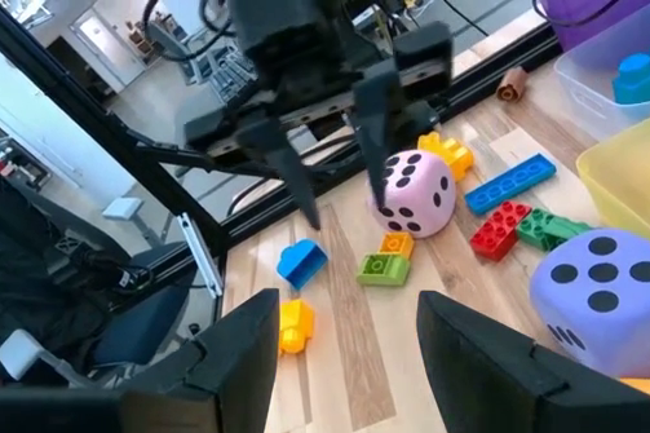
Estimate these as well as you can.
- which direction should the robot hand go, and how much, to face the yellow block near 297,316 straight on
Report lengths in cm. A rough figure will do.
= 3 left; 21 down
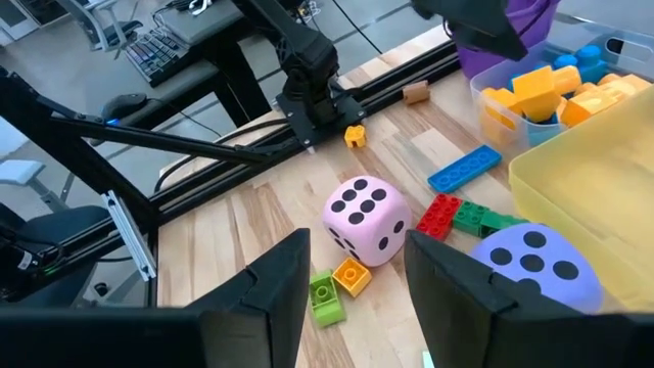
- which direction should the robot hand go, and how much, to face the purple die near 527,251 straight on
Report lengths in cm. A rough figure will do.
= 16 right; 10 down
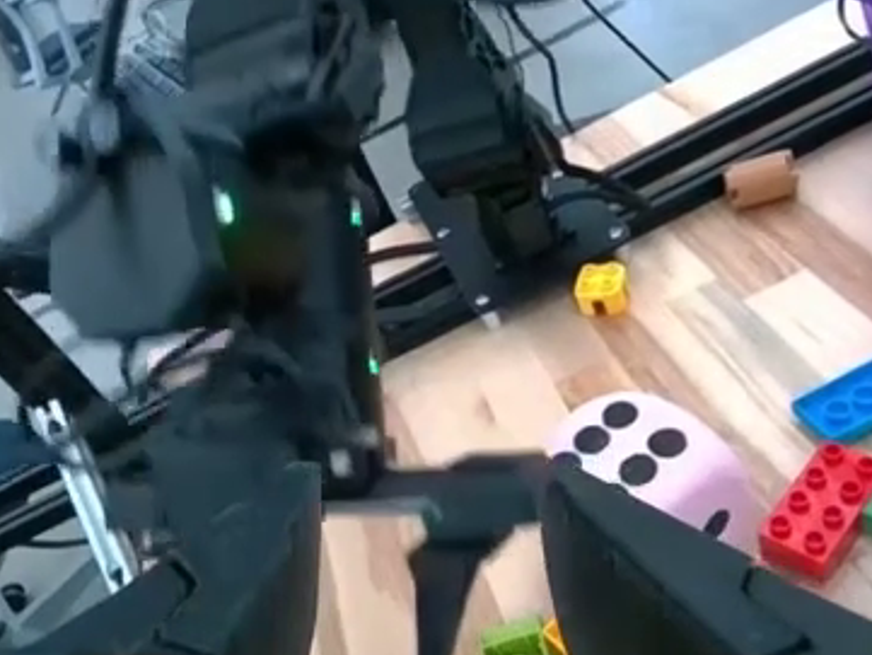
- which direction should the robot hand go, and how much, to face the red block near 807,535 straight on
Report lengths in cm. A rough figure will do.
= 20 right; 15 down
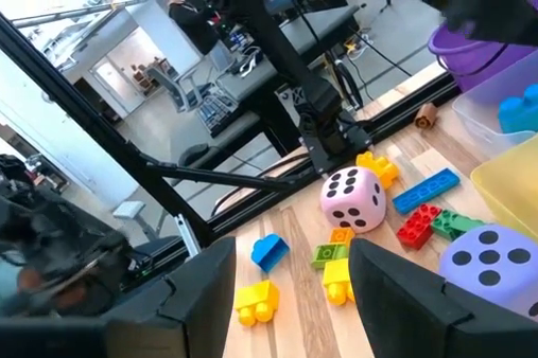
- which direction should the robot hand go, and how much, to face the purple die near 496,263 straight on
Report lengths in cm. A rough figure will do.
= 20 right; 12 down
